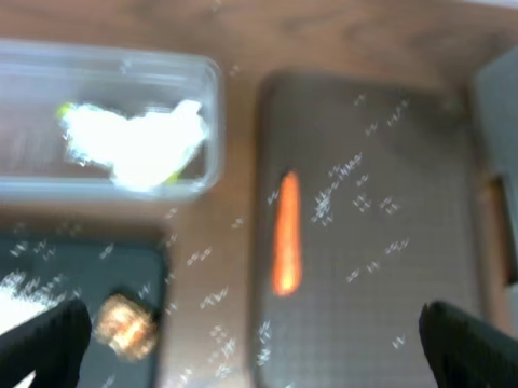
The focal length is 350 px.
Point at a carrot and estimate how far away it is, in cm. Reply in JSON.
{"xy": [285, 237], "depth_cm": 38.8}
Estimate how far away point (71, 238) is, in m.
0.37
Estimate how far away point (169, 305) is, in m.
0.37
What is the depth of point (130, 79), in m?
0.36
